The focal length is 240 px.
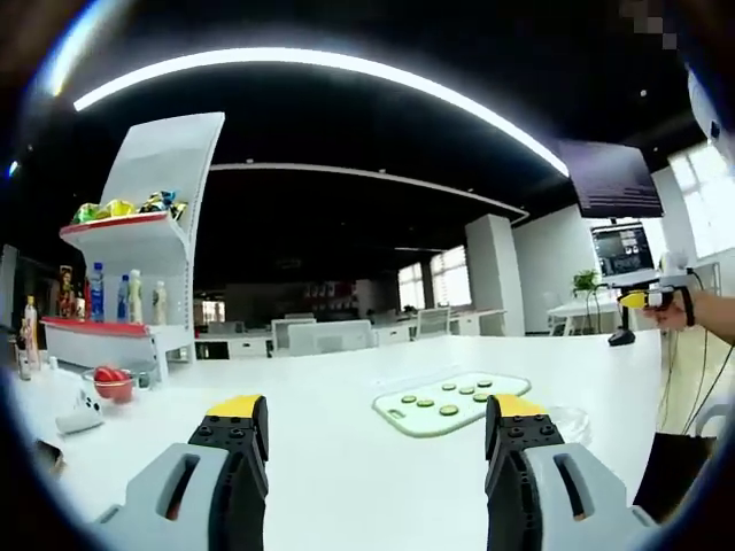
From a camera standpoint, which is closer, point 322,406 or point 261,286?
point 322,406

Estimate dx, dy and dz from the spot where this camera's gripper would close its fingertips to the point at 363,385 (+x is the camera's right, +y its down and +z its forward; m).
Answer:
(-0.026, 0.210, 0.437)

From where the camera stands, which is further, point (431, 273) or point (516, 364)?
point (431, 273)

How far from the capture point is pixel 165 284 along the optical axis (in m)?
0.73

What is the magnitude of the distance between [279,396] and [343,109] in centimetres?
253.0

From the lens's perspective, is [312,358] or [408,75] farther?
[408,75]

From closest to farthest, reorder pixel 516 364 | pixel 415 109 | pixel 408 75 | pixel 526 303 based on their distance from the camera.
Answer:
pixel 516 364 < pixel 408 75 < pixel 415 109 < pixel 526 303

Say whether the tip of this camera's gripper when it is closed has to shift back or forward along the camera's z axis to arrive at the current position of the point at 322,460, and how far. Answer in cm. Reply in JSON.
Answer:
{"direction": "forward", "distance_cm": 10.5}

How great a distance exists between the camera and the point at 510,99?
5.535 ft

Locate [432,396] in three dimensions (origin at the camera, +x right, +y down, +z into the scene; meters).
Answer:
(0.111, 0.226, 0.422)

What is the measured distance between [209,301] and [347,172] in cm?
325.7

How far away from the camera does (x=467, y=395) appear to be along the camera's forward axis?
0.39 meters

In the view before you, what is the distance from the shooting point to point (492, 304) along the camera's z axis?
4296 mm

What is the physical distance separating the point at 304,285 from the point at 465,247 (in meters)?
3.62

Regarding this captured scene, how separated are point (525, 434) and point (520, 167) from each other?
4084mm

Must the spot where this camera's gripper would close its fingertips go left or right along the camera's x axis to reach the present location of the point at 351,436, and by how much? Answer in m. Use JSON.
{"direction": "left", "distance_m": 0.031}

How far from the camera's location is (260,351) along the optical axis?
2115 mm

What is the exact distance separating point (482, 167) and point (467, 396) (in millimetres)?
3566

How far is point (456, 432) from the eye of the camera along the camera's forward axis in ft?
0.90

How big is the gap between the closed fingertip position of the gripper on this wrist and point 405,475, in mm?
174

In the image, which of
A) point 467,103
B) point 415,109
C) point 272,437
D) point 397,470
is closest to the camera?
point 397,470

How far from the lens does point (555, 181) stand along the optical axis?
3231 millimetres

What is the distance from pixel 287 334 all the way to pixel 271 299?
7.165ft

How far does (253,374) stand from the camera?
674 mm

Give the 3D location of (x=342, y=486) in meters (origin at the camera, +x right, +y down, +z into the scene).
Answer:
(-0.033, 0.210, 0.179)

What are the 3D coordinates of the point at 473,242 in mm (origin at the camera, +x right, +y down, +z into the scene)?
(2057, -768, 4740)

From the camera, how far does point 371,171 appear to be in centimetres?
281.7
